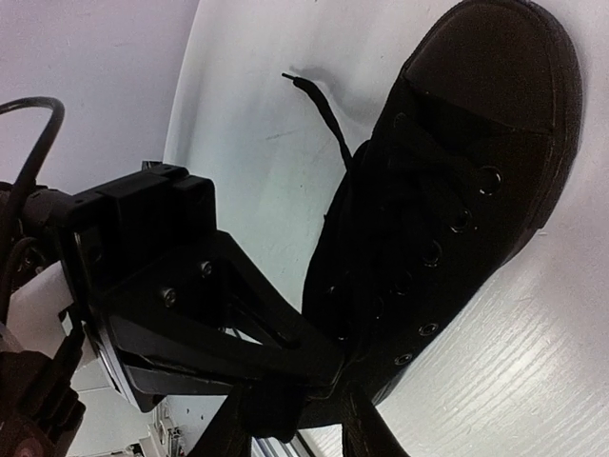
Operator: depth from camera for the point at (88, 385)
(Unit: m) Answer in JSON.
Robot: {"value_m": 1.37}
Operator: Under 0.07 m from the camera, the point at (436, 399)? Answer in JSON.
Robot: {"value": false}
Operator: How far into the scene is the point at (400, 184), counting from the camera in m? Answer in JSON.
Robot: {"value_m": 0.12}
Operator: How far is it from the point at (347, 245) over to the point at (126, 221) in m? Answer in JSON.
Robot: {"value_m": 0.09}
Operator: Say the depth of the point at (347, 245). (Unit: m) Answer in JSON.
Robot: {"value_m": 0.15}
